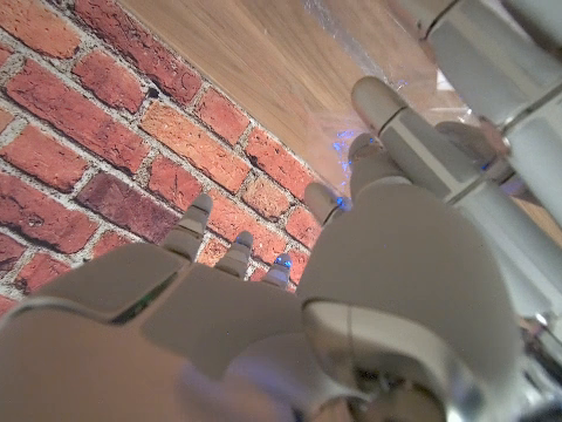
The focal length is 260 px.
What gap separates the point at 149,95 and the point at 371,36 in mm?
326

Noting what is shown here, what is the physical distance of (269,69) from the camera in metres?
0.314

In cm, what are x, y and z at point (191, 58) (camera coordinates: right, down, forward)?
(-12.3, -19.5, 37.1)

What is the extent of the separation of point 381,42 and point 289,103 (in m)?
0.148

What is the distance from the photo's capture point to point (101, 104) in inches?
15.12

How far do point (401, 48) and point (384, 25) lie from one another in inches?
0.90

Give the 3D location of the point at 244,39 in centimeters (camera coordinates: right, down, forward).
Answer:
(-4.0, -17.5, 29.5)

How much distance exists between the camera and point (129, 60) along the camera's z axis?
0.385m

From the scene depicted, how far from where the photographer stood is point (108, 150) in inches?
15.52

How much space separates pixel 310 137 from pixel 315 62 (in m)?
0.128

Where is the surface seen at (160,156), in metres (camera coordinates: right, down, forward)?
(-0.187, -0.078, 0.417)

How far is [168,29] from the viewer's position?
1.135 ft

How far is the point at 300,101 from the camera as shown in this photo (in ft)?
1.104

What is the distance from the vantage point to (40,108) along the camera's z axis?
363 mm

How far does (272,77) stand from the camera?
1.065 feet

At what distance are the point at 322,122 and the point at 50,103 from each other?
0.366m

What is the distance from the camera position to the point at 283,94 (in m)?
0.340

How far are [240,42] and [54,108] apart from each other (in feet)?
0.897
